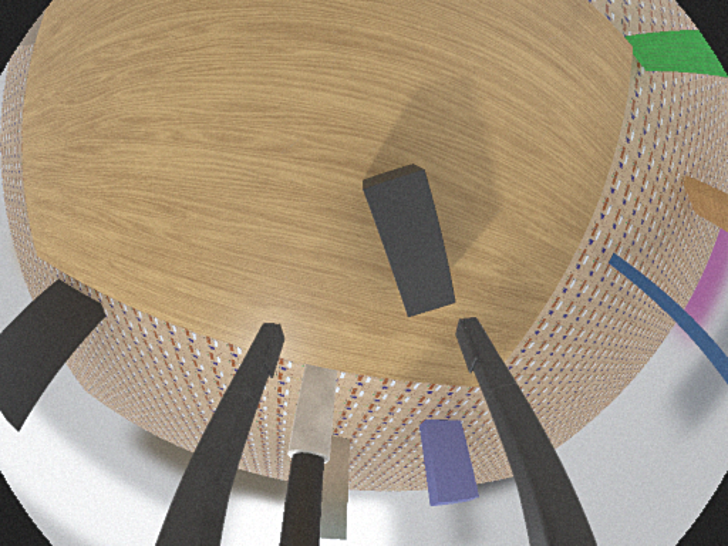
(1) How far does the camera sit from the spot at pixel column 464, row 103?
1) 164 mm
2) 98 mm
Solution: 1) 164 mm
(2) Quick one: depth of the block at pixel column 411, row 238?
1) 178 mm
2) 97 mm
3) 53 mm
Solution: 1) 178 mm
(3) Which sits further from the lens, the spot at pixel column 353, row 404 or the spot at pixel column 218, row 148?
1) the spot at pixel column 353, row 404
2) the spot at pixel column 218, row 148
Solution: 1) the spot at pixel column 353, row 404
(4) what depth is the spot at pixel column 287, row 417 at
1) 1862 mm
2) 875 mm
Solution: 1) 1862 mm
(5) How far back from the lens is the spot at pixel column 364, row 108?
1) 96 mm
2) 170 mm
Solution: 2) 170 mm
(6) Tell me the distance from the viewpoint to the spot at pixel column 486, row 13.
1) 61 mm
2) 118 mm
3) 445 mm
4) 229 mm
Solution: 2) 118 mm
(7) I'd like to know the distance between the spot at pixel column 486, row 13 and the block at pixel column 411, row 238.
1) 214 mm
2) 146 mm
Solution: 1) 214 mm
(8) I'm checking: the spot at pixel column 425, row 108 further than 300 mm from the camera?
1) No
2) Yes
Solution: 1) No
